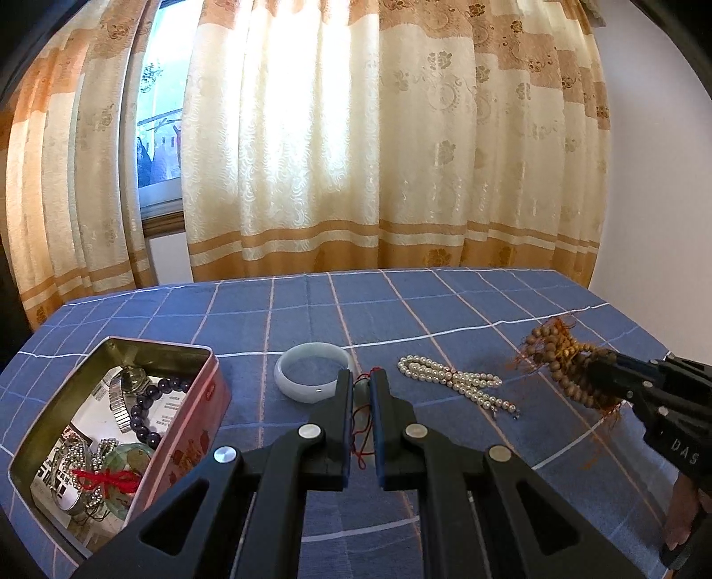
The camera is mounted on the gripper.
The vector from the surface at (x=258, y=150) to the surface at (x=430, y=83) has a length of 54.2 cm.
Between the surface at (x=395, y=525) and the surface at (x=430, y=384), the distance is 13.3 cm.
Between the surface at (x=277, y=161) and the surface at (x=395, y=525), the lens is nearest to the surface at (x=395, y=525).
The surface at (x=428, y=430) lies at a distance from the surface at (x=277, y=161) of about 71.3 cm.
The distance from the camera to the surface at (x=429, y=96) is 61.5 cm.
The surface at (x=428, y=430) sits 7.7 cm from the camera.
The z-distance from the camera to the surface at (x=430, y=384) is 23.3 cm.
